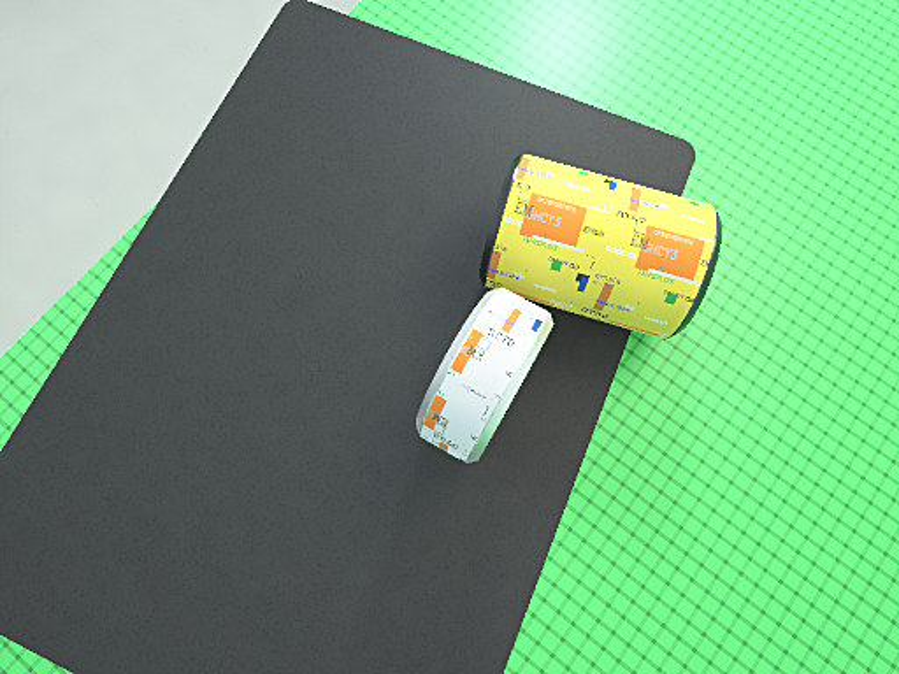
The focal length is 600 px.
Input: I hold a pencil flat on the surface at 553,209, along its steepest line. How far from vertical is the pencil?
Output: 82°
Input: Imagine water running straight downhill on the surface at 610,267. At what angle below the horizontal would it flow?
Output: 38°
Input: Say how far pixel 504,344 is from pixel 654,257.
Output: 8.9 cm
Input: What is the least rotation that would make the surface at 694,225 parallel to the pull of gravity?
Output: 78°
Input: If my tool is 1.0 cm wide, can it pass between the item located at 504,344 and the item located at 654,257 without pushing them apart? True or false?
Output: false
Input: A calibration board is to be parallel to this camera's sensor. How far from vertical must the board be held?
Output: 74°
